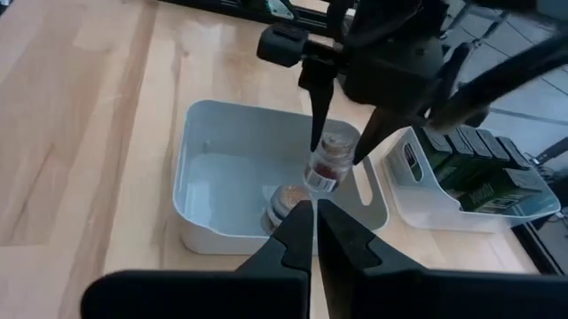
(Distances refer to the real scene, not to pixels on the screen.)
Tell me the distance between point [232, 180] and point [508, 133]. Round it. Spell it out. Two hundred eighty-four centimetres.
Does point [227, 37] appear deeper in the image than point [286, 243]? Yes.
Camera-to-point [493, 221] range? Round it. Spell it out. Thirty-seven centimetres.
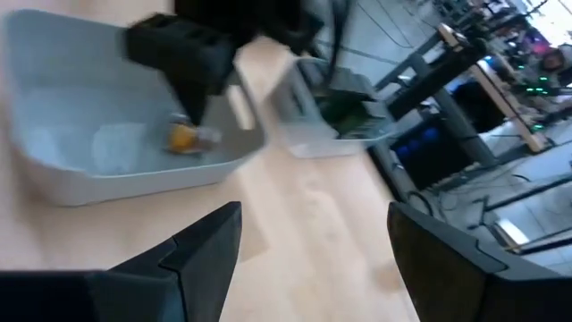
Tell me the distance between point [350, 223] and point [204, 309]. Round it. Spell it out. Thirty-nine centimetres.
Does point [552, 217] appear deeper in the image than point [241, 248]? Yes.
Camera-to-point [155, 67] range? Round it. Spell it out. Seventeen centimetres.
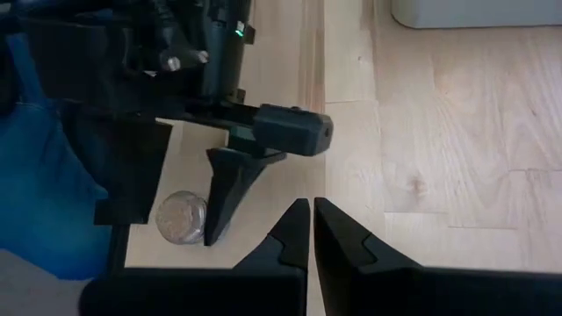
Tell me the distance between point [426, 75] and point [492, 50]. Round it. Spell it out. Six centimetres.
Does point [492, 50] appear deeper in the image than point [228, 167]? Yes.
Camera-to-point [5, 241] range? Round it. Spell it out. Fifty-two centimetres.
